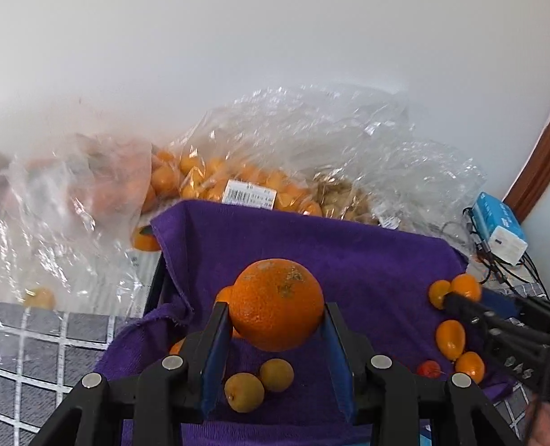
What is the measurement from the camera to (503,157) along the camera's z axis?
43.5 cm

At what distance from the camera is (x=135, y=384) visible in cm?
6.5

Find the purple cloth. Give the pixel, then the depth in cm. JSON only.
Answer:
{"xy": [325, 251], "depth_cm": 29.5}

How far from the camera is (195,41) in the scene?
27.5 cm

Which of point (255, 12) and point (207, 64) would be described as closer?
point (255, 12)

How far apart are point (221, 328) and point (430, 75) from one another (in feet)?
1.43

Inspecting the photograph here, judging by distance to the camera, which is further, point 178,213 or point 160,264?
point 178,213

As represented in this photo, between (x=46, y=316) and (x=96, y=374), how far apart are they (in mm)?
174

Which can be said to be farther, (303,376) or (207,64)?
(207,64)

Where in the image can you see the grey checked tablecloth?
[11,359]

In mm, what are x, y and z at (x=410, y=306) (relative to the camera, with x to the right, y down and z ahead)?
(146, 89, 263)

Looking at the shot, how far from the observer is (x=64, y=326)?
0.543 ft

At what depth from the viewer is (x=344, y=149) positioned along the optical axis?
0.35 m

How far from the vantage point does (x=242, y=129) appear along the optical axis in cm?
31.2

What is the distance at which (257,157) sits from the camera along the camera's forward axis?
0.33 meters

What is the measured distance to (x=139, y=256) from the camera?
249 millimetres

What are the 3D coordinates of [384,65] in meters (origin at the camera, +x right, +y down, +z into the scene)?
(0.151, -0.222, 0.318)

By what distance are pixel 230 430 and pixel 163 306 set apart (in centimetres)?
9.3

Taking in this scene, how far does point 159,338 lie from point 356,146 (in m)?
0.33
